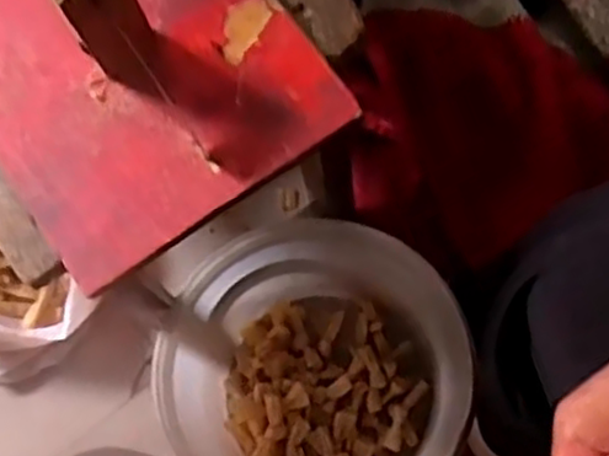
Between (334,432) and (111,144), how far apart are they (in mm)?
430

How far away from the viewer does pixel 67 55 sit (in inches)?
18.02

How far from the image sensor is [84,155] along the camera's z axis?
441 millimetres

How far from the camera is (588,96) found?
0.713 m

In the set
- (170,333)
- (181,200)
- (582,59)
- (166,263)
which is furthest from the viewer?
(166,263)

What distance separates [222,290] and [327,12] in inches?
11.86

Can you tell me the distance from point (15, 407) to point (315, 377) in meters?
0.310

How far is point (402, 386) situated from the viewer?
795 mm

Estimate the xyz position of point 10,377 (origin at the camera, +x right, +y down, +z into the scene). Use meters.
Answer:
(-0.293, 0.150, 0.845)

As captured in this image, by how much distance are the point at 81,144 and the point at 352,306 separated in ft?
1.453

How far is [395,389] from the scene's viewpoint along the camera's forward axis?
2.604ft

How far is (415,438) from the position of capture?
783 millimetres

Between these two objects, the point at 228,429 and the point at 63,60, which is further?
the point at 228,429

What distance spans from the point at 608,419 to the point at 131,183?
0.915 ft

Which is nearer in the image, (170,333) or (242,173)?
(242,173)

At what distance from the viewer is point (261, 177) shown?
430 mm

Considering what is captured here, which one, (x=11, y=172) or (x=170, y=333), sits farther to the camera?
(x=170, y=333)

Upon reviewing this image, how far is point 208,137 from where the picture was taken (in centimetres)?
43.5

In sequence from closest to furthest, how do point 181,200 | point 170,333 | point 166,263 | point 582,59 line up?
1. point 181,200
2. point 170,333
3. point 582,59
4. point 166,263

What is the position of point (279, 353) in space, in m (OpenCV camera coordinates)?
(-0.024, 0.122, 0.816)

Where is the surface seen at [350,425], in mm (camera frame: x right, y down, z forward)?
(43, 186, 782)

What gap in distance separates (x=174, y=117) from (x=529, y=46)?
397mm

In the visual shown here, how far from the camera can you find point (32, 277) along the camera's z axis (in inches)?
17.22
